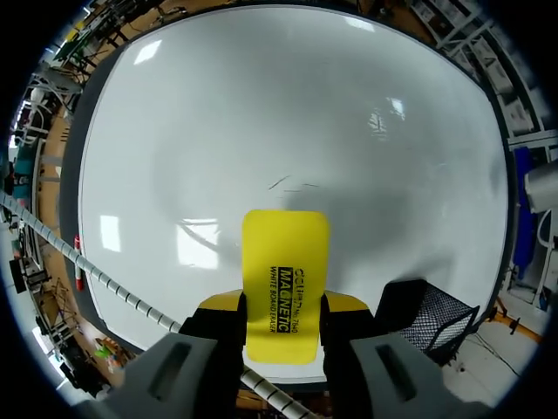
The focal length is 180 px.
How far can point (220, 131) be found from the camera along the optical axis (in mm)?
163

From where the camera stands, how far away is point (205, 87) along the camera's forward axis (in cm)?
15.9

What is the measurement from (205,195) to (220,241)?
0.046m

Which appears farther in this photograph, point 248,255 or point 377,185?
point 377,185

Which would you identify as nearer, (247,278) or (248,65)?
(247,278)

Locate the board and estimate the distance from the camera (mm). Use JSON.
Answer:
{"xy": [261, 113], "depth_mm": 162}

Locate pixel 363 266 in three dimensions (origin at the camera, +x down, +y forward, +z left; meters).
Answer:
(0.055, 0.173, -0.083)

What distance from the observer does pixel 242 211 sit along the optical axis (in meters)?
0.168

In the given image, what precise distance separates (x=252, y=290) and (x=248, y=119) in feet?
0.503

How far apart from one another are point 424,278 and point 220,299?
0.774ft

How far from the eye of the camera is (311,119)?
0.536 feet

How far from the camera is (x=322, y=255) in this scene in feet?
0.295

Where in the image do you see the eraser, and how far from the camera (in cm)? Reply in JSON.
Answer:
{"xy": [284, 279], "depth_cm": 9.0}

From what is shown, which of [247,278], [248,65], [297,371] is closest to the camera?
[247,278]

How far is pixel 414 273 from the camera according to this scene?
17.4 cm

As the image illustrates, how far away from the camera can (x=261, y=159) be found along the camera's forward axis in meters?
0.165

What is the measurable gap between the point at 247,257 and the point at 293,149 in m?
0.114

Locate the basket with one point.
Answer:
(427, 316)

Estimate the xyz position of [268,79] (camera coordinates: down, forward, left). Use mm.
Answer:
(-145, 160, 17)

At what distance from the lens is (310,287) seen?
8.9cm
